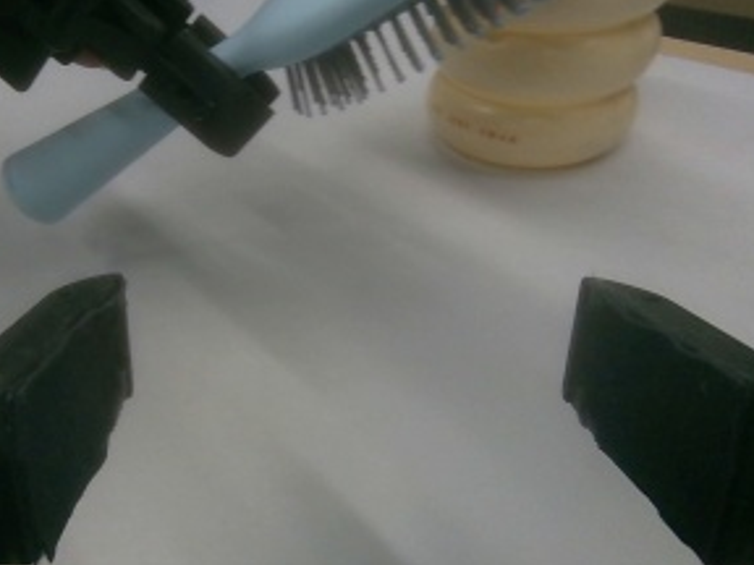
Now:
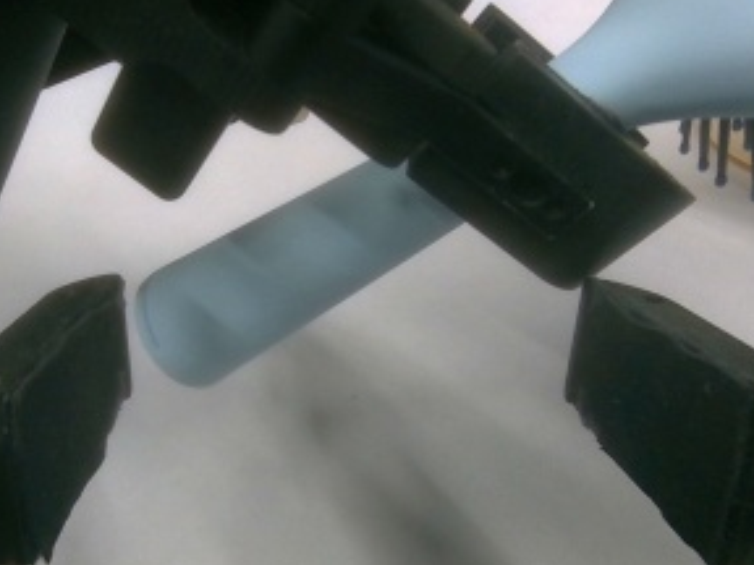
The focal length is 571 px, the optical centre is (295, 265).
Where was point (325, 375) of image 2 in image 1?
[146, 264]
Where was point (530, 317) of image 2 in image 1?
[289, 231]
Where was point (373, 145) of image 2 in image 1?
[111, 68]
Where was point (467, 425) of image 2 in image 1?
[231, 289]
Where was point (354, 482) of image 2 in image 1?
[151, 320]
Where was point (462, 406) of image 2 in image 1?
[231, 279]
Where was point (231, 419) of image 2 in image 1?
hidden
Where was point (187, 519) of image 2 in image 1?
hidden
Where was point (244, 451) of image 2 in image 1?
hidden
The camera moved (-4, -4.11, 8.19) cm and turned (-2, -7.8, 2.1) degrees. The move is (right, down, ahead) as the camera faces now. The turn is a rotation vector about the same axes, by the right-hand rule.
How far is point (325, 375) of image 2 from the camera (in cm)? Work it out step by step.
Same point in image 1: (146, 264)
Lens distortion: small
Without the rotation = (146, 264) rotated by (2, 7.8, -2.1) degrees = (226, 248)
Parallax in y = 248 - 375 = -127 px
Pixels from centre = 248 - 265 = -17 px
Depth = (focal length * move down - pixels from centre * move ahead) / parallax = (571 * (-4.11) - (-17) * 8.19) / (-127) = (-2346.81 - (-139.23)) / (-127) = -2207.58 / (-127) = 17.4 cm
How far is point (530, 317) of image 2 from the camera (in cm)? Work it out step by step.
Same point in image 1: (289, 231)
Lens distortion: small
Without the rotation = (289, 231) rotated by (2, 7.8, -2.1) degrees = (366, 209)
Parallax in x = 366 - 530 = -164 px
Pixels from centre = 366 - 295 = 71 px
Depth = (focal length * move right - pixels from centre * move ahead) / parallax = (571 * (-4) - 71 * 8.19) / (-164) = (-2284 - 581.49) / (-164) = -2865.49 / (-164) = 17.5 cm
